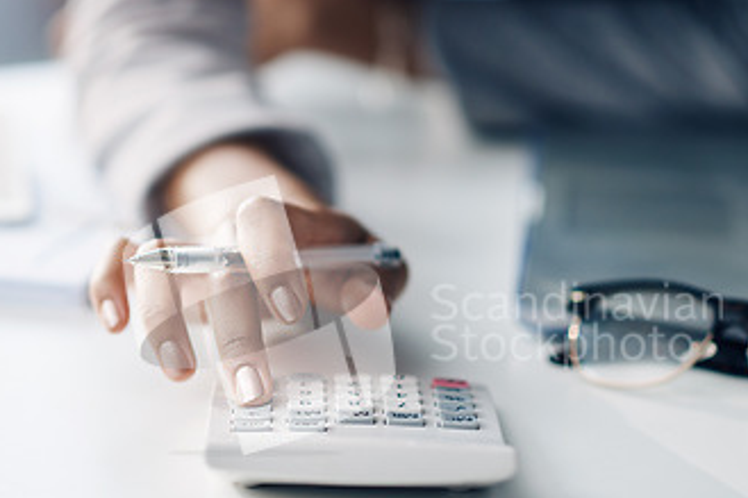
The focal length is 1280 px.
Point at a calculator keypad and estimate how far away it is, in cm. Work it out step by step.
Location: (360, 405)
Opposite edges: (230, 410), (474, 401)
Span in the image = sqrt((474 - 230)^2 + (410 - 401)^2) = 244 px
Physical span ≈ 8.4 cm
Distance = focal length * physical span / span in the image = 1280 * 8.4 / 244 = 44.1 cm
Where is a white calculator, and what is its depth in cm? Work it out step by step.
Location: (362, 435)
Opposite edges: (208, 433), (501, 435)
Span in the image = sqrt((501 - 208)^2 + (435 - 433)^2) = 293 px
Physical span ≈ 9.7 cm
Distance = focal length * physical span / span in the image = 1280 * 9.7 / 293 = 42.4 cm
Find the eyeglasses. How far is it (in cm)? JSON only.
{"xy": [740, 344], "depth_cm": 49.5}
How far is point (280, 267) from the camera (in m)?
0.471
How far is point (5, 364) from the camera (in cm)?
50.3
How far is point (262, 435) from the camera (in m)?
0.424
